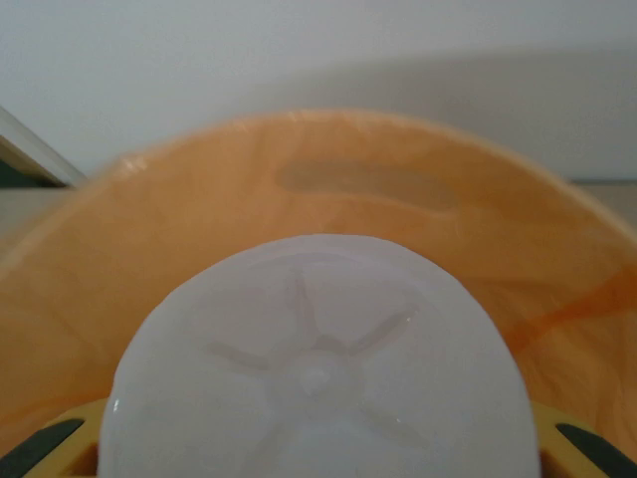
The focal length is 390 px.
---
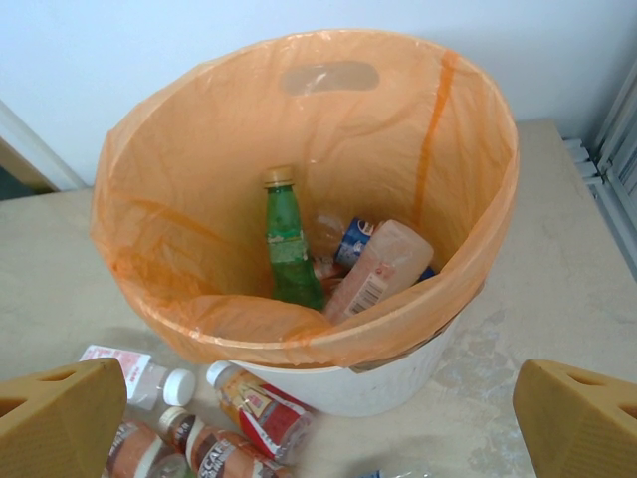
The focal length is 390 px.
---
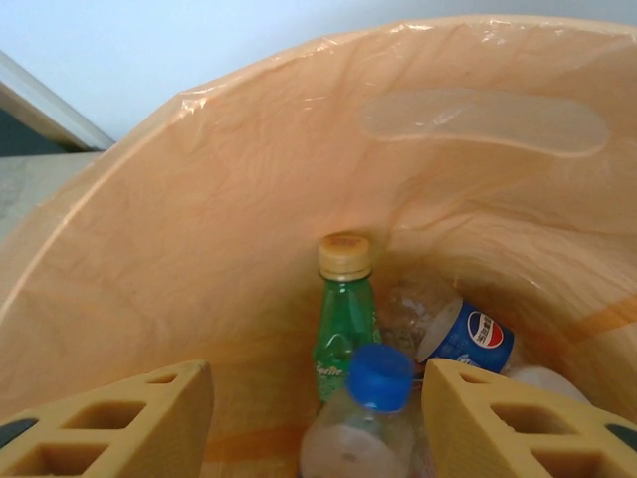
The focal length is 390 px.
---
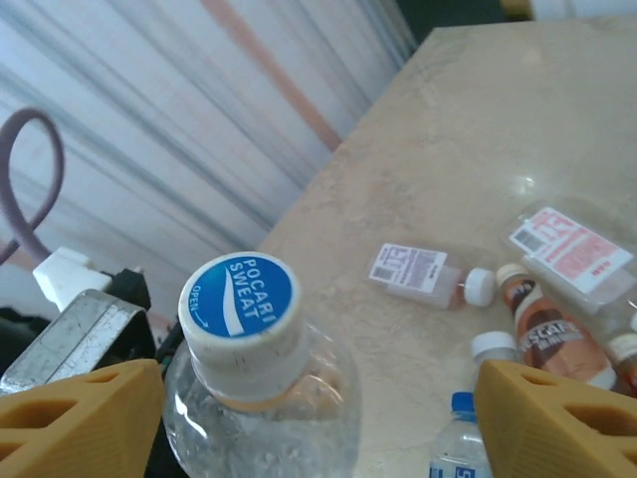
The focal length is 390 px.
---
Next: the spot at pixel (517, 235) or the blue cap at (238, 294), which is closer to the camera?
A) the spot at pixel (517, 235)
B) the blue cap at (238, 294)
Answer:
B)
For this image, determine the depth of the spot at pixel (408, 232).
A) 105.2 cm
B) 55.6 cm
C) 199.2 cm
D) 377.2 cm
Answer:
B)
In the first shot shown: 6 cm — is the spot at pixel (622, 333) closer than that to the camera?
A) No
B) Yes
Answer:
A)
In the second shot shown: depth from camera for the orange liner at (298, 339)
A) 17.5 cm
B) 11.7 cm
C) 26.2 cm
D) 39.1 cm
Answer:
A)
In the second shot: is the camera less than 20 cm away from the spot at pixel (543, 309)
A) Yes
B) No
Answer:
B)
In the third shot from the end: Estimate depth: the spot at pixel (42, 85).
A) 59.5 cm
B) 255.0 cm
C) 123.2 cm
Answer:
A)
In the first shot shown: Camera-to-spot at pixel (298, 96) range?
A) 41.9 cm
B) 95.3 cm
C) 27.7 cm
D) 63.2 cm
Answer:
A)
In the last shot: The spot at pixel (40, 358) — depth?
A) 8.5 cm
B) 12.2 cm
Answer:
B)
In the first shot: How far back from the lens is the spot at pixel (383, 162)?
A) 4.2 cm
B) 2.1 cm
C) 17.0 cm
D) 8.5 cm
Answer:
C)
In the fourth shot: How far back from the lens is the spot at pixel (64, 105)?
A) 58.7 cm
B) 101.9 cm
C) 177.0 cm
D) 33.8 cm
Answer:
A)
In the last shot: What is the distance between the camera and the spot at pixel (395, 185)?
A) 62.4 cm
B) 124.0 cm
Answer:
A)
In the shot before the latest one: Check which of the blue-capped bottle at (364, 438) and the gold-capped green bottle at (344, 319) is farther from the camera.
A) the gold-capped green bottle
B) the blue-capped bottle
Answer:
A)
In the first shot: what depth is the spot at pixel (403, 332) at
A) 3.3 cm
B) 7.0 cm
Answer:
B)
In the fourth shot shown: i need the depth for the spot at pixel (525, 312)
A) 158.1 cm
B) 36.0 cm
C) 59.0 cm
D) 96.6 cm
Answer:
B)
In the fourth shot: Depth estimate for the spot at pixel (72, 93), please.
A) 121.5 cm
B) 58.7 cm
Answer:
B)
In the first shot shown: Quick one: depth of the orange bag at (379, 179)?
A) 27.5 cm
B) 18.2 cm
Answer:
B)
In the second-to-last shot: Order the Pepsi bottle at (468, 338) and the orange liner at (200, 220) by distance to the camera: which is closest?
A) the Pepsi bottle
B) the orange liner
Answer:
B)
